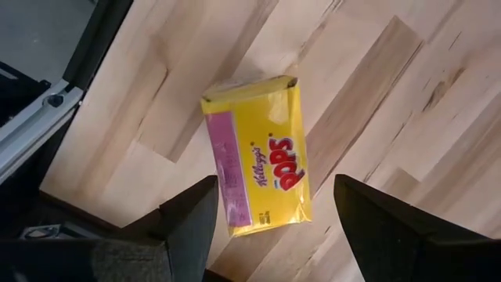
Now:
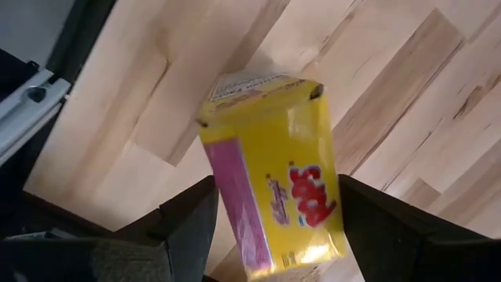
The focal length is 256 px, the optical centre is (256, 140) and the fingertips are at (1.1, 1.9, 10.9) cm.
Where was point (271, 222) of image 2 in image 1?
[252, 183]
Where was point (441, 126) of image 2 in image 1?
[413, 118]
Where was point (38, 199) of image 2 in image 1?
[52, 197]
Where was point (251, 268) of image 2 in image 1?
[234, 226]
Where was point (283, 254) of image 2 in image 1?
[260, 212]
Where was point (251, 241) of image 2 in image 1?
[235, 201]
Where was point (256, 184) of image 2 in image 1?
[242, 149]
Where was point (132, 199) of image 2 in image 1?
[136, 196]
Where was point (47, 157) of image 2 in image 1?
[61, 157]
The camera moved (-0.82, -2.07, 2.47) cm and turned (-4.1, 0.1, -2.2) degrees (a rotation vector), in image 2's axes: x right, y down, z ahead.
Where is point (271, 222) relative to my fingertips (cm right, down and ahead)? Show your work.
Same point in image 1: (252, 183)
Lens distortion: small
Corrected for the turn = (252, 183) rotated by (4.1, -0.1, 2.2) degrees = (250, 164)
Shift in y = 164 − 222 = -58 px
Pixels from centre = 164 − 140 = 24 px
Depth = (focal length × move down − pixels from centre × move ahead) / shift = (256 × (-2.07) − 24 × 2.47) / (-58) = (-529.92 − 59.28) / (-58) = -589.2 / (-58) = 10.2 cm
Right of the camera = (x − centre x) × depth / focal length = (271 − 256) × 10.2 / 256 = 0.6 cm
Down from the camera = (y − centre y) × depth / focal length = (222 − 140) × 10.2 / 256 = 3.3 cm
Offset = (right, down, depth) − fingertips = (0.6, 3.3, 10.2) − (1.1, 1.9, 10.9) = (-0.5, 1.4, -0.7) cm
Would the fingertips close on that exact spot? maybe
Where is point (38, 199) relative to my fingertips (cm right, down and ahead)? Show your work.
Same point in image 1: (52, 197)
Lens distortion: small
Corrected for the turn = (52, 197) rotated by (4.1, -0.1, 2.2) degrees = (52, 170)
Shift in y = 170 − 199 = -29 px
Pixels from centre = 170 − 140 = 30 px
Depth = (focal length × move down − pixels from centre × move ahead) / shift = (256 × (-2.07) − 30 × 2.47) / (-29) = (-529.92 − 74.1) / (-29) = -604.02 / (-29) = 20.8 cm
Right of the camera ≈ -17.9 cm
Down from the camera ≈ 4.8 cm
Offset = (right, down, depth) − fingertips = (-17.9, 4.8, 20.8) − (1.1, 1.9, 10.9) = (-19.0, 2.9, 9.9) cm
Would the fingertips close on that exact spot? no
